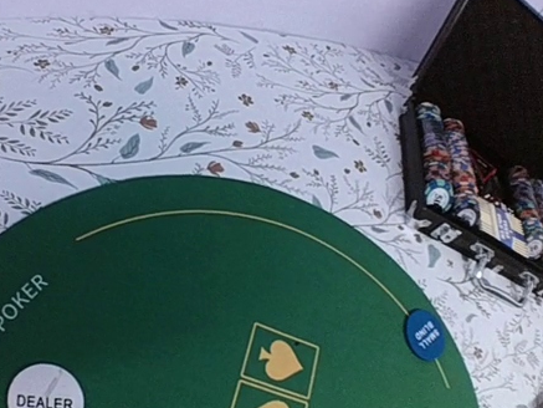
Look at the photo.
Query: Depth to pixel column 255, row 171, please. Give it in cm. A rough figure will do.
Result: 39 cm
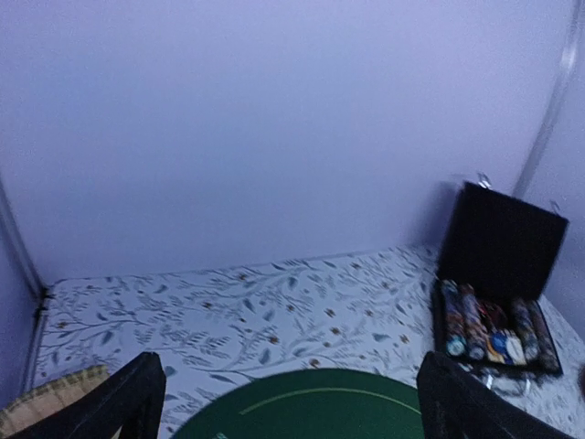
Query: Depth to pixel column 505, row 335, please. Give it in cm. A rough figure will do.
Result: 49 cm
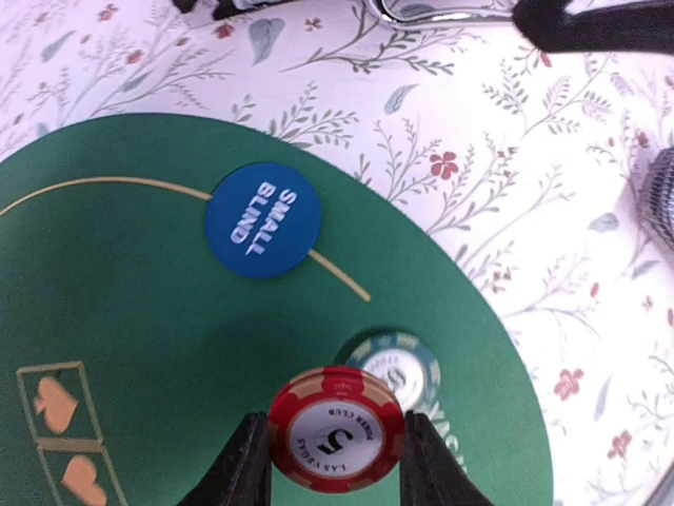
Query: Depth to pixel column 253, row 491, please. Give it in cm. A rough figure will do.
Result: 7 cm
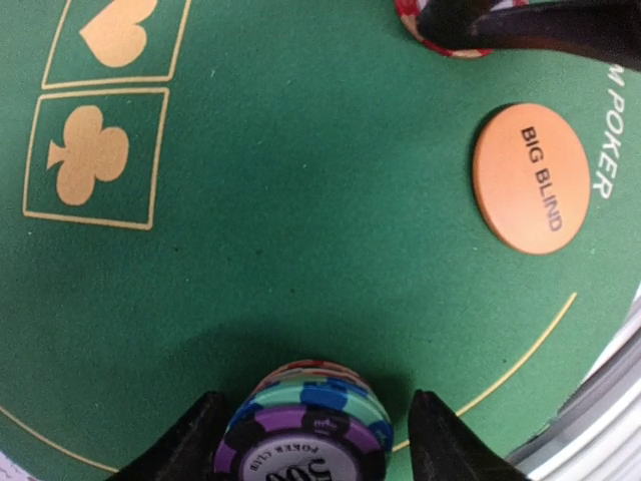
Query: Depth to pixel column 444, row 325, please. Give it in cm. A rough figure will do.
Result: 10 cm
